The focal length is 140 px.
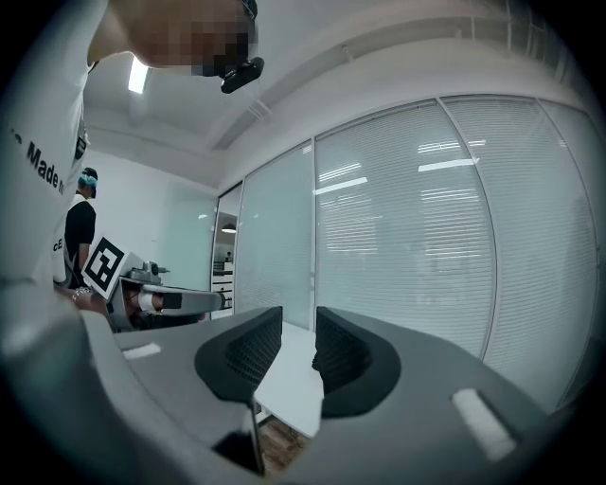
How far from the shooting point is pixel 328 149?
1126mm

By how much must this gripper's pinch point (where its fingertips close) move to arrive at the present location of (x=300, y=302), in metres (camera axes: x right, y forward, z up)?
(-0.014, 0.981, -0.444)

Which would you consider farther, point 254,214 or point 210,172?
point 210,172

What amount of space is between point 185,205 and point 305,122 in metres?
2.262

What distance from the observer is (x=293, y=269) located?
1.173 meters

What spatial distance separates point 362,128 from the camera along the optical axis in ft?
3.145

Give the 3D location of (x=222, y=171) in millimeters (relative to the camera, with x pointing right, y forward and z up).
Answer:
(-1608, 2456, 1359)

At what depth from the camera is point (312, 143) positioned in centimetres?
120.8

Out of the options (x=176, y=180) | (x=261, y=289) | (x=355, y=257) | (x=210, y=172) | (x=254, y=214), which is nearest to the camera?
(x=355, y=257)

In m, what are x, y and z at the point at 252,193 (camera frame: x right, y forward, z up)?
(-0.636, 1.684, 0.584)

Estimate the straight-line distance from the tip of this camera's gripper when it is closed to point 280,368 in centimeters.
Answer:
83.8

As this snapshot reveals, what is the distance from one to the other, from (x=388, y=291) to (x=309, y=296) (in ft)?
1.846

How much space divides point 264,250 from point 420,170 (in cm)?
144.1

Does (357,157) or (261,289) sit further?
(261,289)

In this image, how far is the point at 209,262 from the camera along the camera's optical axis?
2275mm

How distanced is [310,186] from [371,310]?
1.044m

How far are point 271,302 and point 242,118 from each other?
9.460ft

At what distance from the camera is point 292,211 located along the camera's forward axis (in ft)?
4.119

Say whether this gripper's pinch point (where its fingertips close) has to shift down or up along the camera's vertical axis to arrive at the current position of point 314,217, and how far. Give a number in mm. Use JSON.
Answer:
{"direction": "up", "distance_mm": 234}

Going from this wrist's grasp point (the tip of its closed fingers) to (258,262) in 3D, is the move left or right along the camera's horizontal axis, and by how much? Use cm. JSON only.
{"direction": "left", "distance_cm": 45.4}

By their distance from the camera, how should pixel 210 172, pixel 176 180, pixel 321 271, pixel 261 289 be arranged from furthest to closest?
pixel 210 172 → pixel 176 180 → pixel 261 289 → pixel 321 271

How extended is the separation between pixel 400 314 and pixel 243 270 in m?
1.555

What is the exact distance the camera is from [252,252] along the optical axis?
5.004ft

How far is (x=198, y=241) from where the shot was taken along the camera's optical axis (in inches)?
85.05

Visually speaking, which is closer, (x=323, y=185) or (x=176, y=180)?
(x=323, y=185)

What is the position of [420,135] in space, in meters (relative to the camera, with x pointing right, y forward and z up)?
(0.816, 0.690, 0.726)

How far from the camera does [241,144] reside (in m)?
2.149
